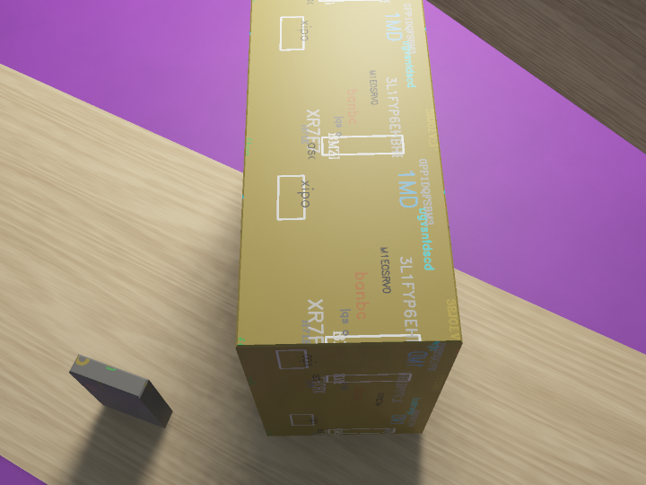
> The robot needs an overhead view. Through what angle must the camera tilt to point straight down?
28 degrees
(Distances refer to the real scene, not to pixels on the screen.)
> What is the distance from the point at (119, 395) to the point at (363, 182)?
15.7 centimetres
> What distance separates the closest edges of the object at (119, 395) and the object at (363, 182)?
5.0 centimetres
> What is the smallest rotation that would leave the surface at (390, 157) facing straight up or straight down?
0 degrees
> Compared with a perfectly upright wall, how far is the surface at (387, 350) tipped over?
0 degrees
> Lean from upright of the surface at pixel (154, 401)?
0 degrees
